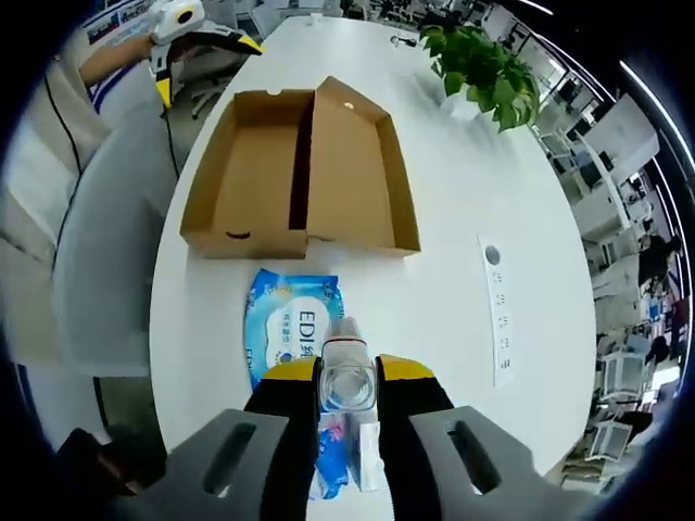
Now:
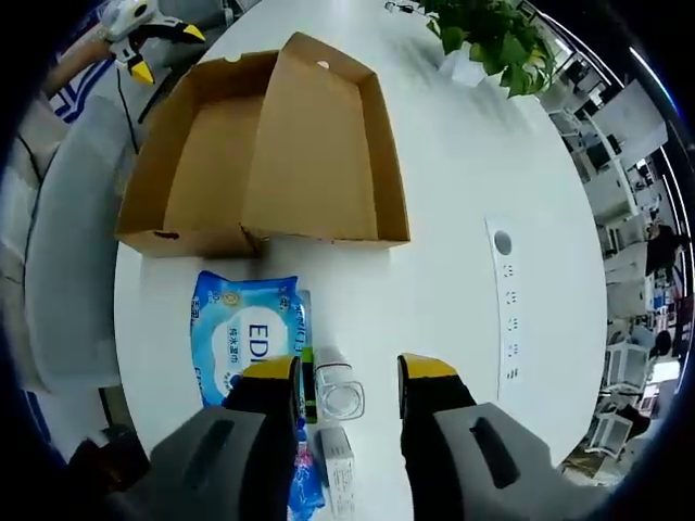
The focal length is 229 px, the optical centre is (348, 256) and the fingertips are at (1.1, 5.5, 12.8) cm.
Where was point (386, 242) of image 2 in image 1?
[402, 251]
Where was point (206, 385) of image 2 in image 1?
[257, 364]
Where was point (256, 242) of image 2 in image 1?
[305, 246]
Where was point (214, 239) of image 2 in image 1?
[267, 242]
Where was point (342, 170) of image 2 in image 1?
[368, 194]
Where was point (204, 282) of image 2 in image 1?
[262, 277]
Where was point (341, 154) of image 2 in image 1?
[367, 181]
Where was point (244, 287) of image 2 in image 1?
[295, 281]
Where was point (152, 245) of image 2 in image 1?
[216, 244]
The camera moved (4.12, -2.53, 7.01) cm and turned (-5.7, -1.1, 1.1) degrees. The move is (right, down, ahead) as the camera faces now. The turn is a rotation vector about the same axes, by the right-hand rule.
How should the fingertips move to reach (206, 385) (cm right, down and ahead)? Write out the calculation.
Same point in image 1: (257, 364)
Lens distortion: too large to triangulate
Estimated depth ≈ 16.5 cm
Right of the camera ≈ -13.8 cm
Down from the camera ≈ 12.6 cm
From the fingertips = (right, down, depth) - fingertips = (-13.8, 12.6, 16.5) - (1.1, 5.5, 12.8) = (-14.9, 7.1, 3.7) cm
Between the fingers? no
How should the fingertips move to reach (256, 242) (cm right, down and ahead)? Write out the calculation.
Same point in image 1: (305, 246)
Lens distortion: too large to triangulate
Estimated depth ≈ 21.2 cm
Right of the camera ≈ -9.0 cm
Down from the camera ≈ -1.4 cm
From the fingertips = (right, down, depth) - fingertips = (-9.0, -1.4, 21.2) - (1.1, 5.5, 12.8) = (-10.1, -6.9, 8.4) cm
Between the fingers? no
